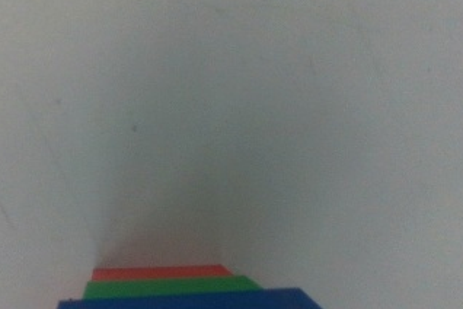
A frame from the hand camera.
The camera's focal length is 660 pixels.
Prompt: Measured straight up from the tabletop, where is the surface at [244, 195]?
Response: roughly 0.000 m

